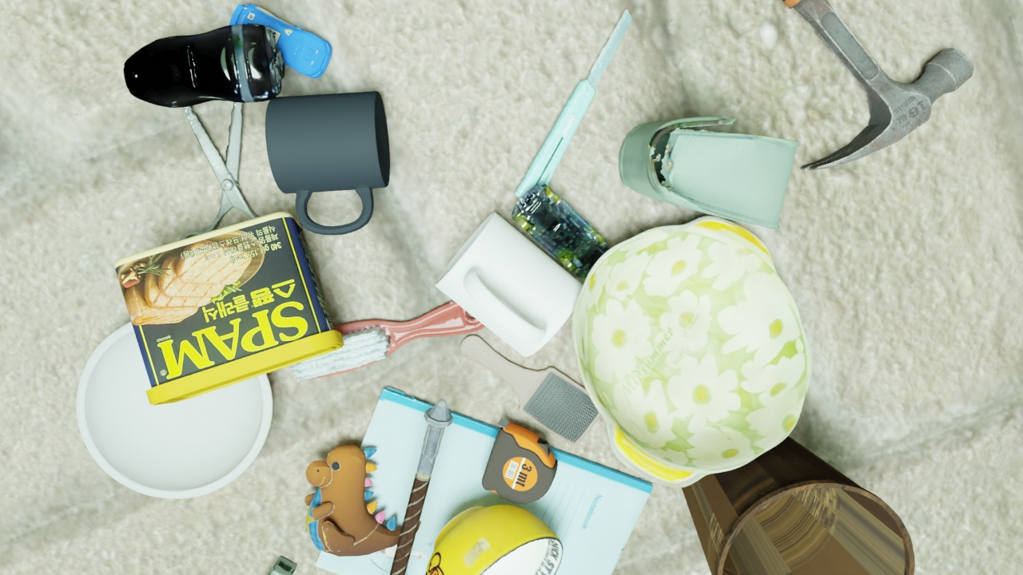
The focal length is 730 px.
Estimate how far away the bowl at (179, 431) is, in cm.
59.9
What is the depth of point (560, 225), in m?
0.576
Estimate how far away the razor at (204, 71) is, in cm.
53.6
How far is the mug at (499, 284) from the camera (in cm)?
55.6
